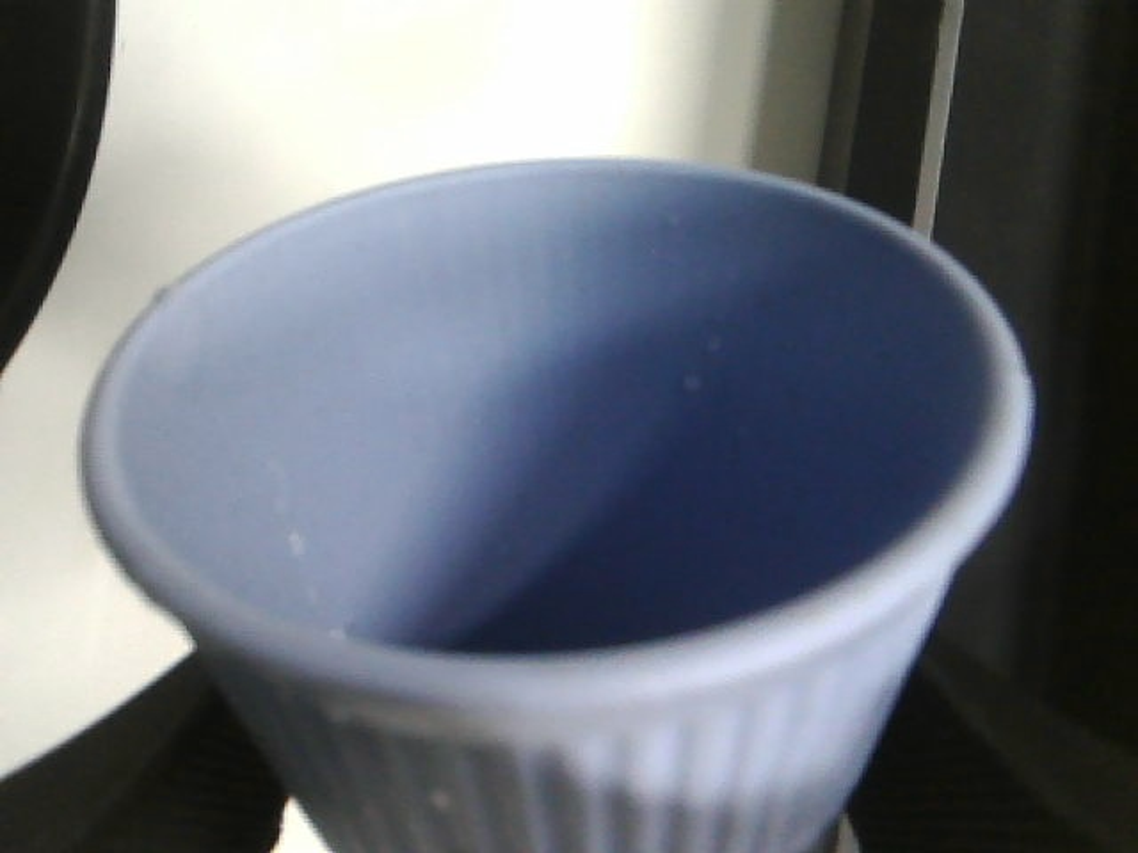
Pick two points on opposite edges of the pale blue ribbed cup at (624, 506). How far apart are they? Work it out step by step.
True size ≈ 7.2 cm
Endpoints: (91, 506), (1001, 506)
Size in the image = 1001 - 91 = 910 px
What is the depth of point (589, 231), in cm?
13.1
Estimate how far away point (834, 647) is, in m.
0.059
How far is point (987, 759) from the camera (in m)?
0.074
